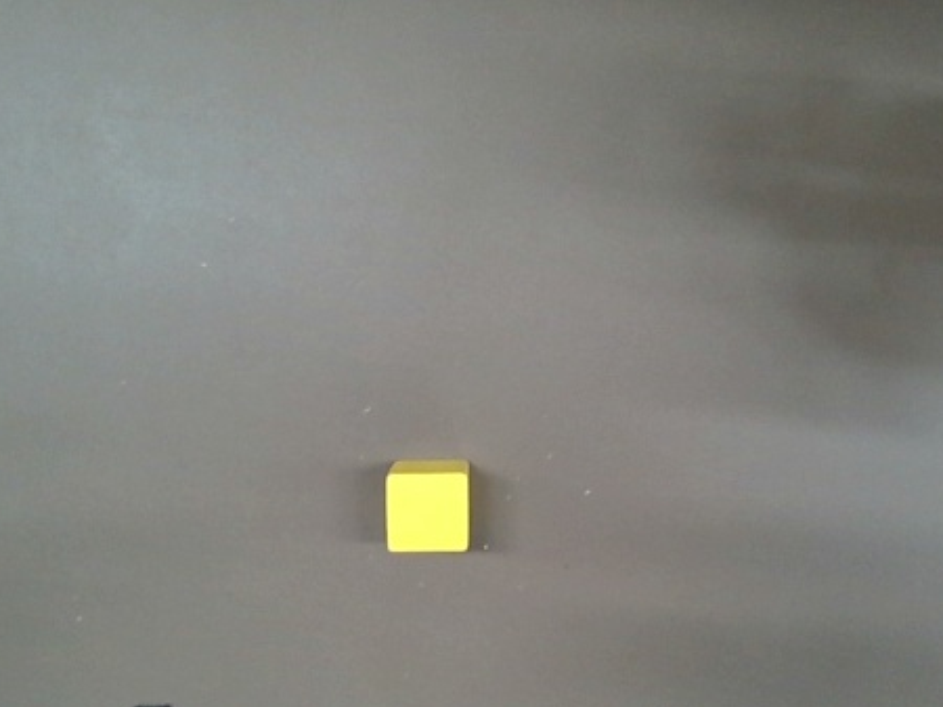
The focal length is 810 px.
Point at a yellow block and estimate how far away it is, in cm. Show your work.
Position in the image: (424, 487)
Edges: (386, 505), (468, 505)
Size in pixels = 468 - 386 = 82 px
True size ≈ 5.0 cm
Distance = focal length * true size / size in pixels = 810 * 5.0 / 82 = 49.4 cm
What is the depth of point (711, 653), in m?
0.559
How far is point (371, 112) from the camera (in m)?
0.513
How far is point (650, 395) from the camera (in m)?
0.534
